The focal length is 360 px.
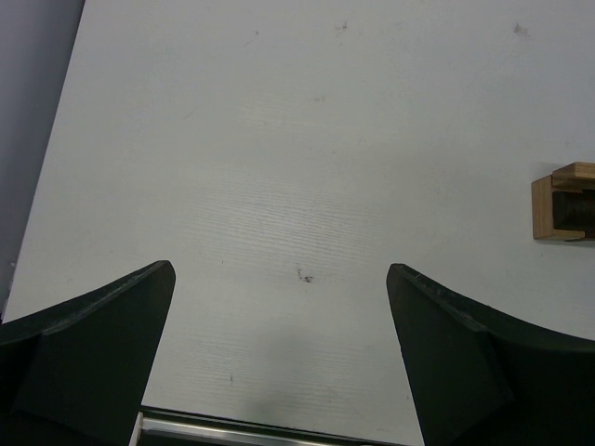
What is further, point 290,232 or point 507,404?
point 290,232

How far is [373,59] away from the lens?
1.250ft

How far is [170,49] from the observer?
387mm

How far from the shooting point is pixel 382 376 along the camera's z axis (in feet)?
1.100

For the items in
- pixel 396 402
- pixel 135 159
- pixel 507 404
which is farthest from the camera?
pixel 135 159

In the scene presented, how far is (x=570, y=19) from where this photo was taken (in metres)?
0.384

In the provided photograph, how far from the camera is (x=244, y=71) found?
0.381 m

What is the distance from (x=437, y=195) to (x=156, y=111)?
11.77 inches

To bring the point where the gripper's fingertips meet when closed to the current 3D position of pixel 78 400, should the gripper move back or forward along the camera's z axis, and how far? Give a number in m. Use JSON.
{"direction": "back", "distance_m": 0.064}

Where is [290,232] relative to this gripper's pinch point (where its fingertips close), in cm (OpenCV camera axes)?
(0.2, -1.3, 20.6)

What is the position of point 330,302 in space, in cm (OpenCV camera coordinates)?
(3.5, 7.0, 34.6)

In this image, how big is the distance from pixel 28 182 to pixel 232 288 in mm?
252

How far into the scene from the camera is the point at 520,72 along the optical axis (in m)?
0.376

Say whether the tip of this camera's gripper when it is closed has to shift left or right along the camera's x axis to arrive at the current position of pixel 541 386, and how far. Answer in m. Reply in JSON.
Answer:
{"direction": "right", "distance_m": 0.045}

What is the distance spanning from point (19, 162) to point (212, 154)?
21.1 cm

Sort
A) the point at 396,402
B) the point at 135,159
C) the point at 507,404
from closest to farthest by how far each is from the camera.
1. the point at 507,404
2. the point at 396,402
3. the point at 135,159

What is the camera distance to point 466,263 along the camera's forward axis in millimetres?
349

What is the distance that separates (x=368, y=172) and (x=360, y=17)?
17.4 centimetres

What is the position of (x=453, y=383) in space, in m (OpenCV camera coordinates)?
(0.040, 0.038, 0.089)

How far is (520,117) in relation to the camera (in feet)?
1.210

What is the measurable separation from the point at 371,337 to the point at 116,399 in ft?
0.894

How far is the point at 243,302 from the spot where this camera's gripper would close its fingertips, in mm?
209

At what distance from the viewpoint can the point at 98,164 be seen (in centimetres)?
36.9

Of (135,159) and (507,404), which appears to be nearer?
(507,404)

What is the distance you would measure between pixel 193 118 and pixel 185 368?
0.248 m

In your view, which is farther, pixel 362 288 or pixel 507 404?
pixel 362 288

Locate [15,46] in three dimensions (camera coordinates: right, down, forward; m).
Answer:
(-0.293, -0.192, 0.379)
